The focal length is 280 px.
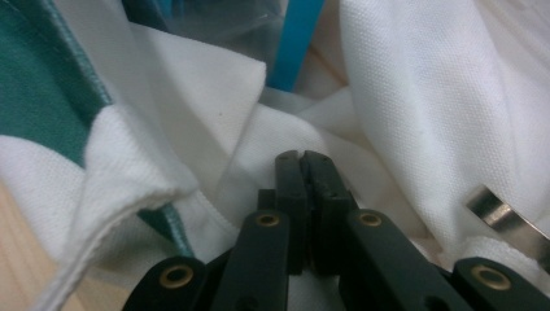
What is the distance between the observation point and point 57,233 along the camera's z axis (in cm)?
7.7

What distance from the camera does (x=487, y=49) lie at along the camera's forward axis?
0.316 ft

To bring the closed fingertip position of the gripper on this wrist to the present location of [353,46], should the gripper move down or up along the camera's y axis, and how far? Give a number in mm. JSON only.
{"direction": "up", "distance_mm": 42}

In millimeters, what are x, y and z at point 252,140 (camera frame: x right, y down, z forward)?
(-9, -6, 121)

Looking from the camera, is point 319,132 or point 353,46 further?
point 319,132

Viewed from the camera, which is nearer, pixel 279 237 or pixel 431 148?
pixel 279 237

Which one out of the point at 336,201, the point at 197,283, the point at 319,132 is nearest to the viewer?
the point at 197,283

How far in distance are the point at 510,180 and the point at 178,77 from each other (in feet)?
0.41

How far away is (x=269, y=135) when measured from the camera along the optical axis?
12.3 cm

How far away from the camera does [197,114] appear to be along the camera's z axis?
0.11 metres

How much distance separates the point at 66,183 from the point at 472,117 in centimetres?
12.8

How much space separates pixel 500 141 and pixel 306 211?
68 mm

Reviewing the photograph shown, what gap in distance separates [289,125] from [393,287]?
8.6 cm

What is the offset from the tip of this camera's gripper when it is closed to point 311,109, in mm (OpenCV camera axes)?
(10, -30, 32)

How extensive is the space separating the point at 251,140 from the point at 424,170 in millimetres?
67

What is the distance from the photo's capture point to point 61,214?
0.259ft

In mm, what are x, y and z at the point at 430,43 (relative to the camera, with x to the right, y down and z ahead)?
(53, -38, 95)

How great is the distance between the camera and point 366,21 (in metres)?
0.09

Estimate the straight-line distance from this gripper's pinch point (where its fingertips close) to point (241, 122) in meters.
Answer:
0.03

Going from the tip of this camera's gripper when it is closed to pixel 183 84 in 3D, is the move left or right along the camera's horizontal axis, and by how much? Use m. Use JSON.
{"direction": "left", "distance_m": 0.045}

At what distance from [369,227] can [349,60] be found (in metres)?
0.06

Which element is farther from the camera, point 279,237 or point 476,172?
point 476,172

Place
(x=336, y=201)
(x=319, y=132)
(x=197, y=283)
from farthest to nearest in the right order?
(x=319, y=132) → (x=336, y=201) → (x=197, y=283)

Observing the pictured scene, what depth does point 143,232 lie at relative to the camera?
82mm

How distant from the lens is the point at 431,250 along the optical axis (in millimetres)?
98

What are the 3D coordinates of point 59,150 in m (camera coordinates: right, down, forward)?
(-0.065, -0.001, 0.084)

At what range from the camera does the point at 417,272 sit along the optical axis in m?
0.05
